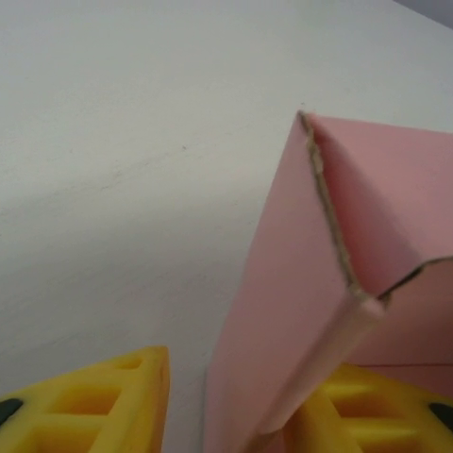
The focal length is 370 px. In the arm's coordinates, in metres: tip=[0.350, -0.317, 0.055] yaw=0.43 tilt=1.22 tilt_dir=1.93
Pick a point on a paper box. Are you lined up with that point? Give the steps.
Paper box: at (391, 226)
Spot straight below the gripper: (224, 363)
Error right in the image ≈ 0.012 m
Error up in the image ≈ -0.005 m, ignoring height (the point only appears above the landing spot because of the viewpoint)
Image right, in the arm's axes = (cos(yaw), sin(yaw)) = (cos(0.43), sin(0.43)) = (0.909, 0.417)
Image up, in the arm's axes = (-sin(yaw), cos(yaw)) = (-0.417, 0.909)
Move = error right × image right + error up × image up = 0.012 × (0.909, 0.417) + (-0.005) × (-0.417, 0.909) = (0.013, 0.000) m
Goal = tip + move = (0.350, -0.317) + (0.013, 0.000) = (0.363, -0.317) m
Length of the move = √(0.013² + 0.000²) = 0.013 m
Lined up (within 0.02 m)? 0.013 < 0.02, so yes
